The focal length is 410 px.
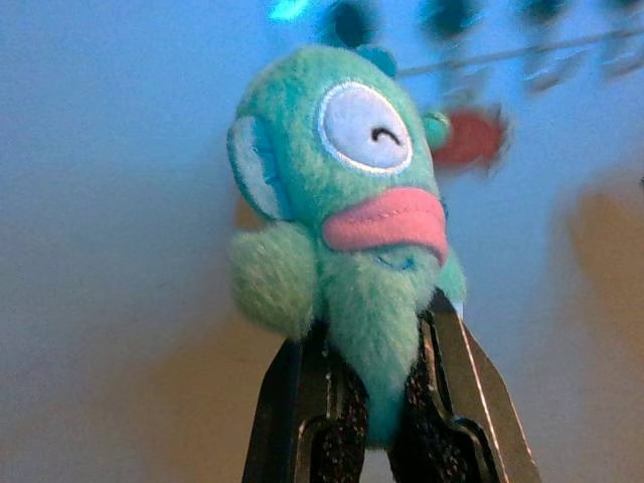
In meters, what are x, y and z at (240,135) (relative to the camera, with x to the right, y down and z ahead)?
(-0.018, -0.022, 0.087)

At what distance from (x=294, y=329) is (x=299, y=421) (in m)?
0.017

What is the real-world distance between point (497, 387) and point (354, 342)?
25 mm

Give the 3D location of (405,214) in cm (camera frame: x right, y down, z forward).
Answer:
(1.6, -0.5, 8.1)

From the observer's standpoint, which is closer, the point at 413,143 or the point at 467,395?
the point at 467,395

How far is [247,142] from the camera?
87mm

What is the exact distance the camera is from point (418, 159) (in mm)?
92

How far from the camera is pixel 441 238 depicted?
0.085 metres

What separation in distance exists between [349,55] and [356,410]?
76 mm

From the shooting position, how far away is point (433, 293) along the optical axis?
0.267 feet

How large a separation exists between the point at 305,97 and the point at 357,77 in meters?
0.014

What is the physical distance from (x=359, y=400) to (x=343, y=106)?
2.30 inches

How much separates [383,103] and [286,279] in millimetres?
46

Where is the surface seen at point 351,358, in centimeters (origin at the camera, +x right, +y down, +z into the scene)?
(0.5, 2.1, 7.2)

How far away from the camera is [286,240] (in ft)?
0.265

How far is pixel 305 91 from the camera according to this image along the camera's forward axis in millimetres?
87

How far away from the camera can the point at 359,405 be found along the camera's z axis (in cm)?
6.8

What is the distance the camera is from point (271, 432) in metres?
0.065

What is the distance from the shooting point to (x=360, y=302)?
72 mm

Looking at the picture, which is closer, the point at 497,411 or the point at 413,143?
the point at 497,411
